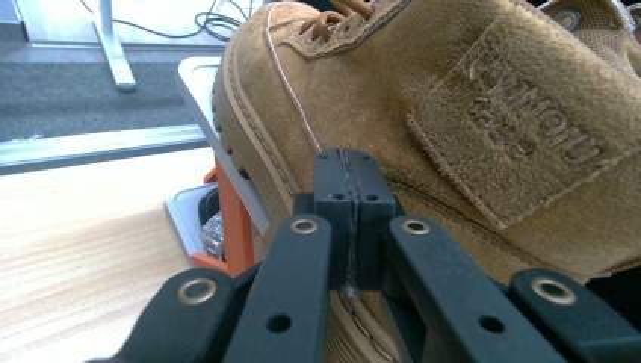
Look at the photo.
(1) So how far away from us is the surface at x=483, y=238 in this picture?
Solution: 0.100 metres
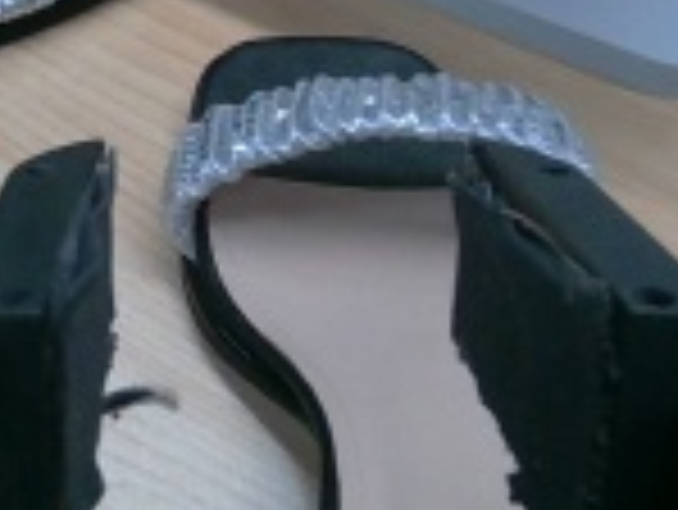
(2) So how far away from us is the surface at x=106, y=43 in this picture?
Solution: 0.311 metres
